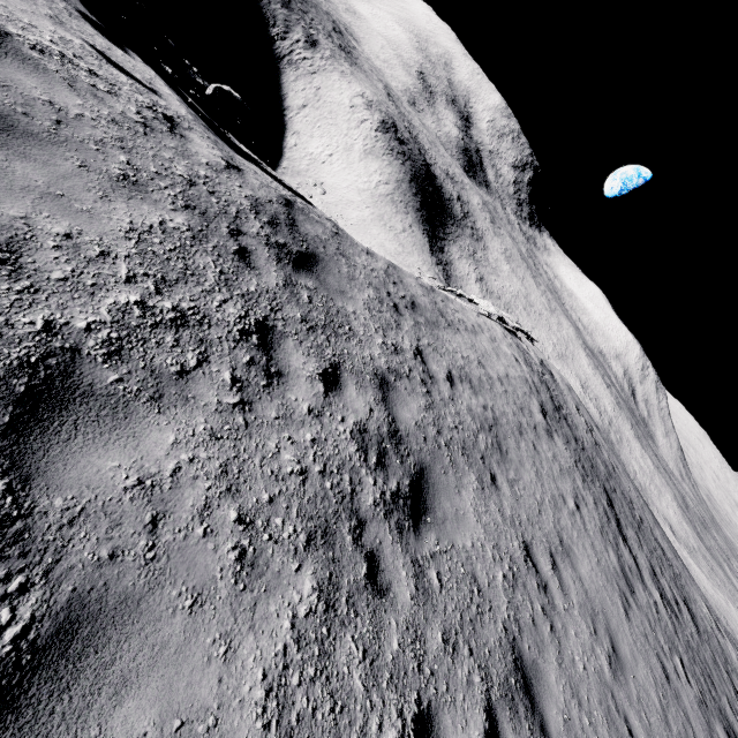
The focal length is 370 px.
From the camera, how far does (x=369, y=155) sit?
69688 millimetres

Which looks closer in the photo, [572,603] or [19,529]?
[19,529]

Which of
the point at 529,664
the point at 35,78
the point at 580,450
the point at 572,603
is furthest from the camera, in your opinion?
the point at 580,450

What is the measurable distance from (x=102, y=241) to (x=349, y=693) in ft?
14.2

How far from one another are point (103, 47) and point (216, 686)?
9157 millimetres

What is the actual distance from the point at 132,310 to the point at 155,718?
2825 millimetres

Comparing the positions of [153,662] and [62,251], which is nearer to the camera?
[153,662]

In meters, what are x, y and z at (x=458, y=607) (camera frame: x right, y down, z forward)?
(1.04, 2.78, 4.30)

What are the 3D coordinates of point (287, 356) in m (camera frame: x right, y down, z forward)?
(-0.98, -0.15, 4.43)

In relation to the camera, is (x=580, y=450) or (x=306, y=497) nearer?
(x=306, y=497)

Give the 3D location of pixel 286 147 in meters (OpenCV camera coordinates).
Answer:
(-13.99, -37.67, 62.62)

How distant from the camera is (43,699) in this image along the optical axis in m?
1.74

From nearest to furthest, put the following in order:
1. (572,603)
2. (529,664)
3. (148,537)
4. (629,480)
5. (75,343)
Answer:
(148,537)
(75,343)
(529,664)
(572,603)
(629,480)

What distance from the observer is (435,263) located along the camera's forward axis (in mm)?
69438

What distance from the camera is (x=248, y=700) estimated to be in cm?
232

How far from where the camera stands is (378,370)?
595 centimetres

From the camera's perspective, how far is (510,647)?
463 cm

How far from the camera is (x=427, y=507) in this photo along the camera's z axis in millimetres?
4906

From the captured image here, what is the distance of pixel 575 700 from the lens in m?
5.09

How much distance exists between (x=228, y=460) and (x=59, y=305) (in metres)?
1.73

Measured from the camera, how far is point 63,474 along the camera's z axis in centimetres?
224

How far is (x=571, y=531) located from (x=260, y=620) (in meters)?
8.67

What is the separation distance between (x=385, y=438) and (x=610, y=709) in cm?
555
